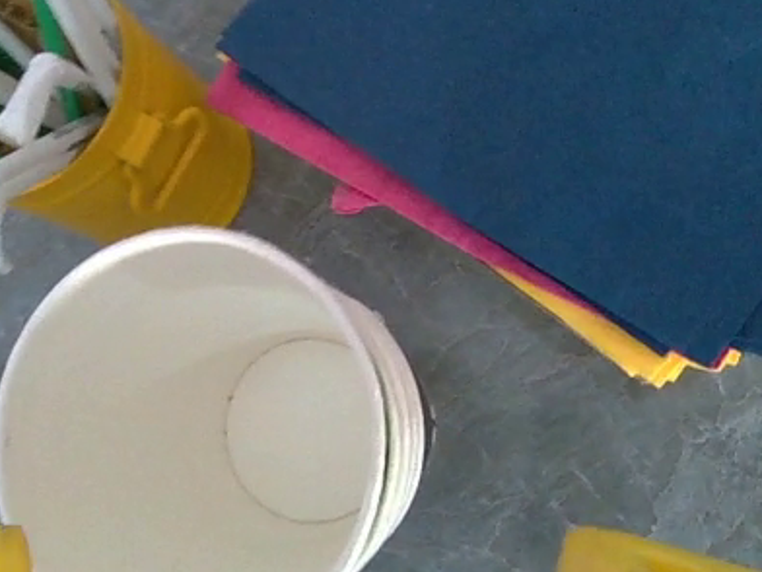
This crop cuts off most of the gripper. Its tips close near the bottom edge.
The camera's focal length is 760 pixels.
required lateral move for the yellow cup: left
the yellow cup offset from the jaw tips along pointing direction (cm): 21
